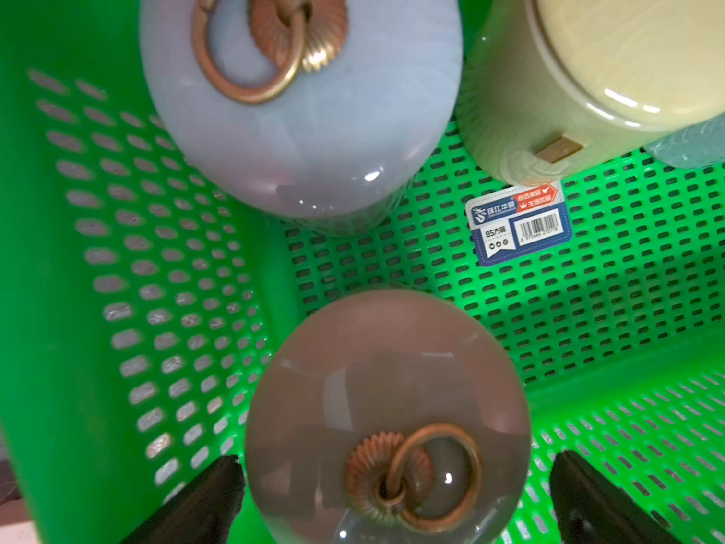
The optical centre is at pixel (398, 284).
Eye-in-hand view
What translation vector, in inches, points from the camera to the label? Axes: x right, y down, z forward.
Answer:
(2.6, -1.3, 6.9)
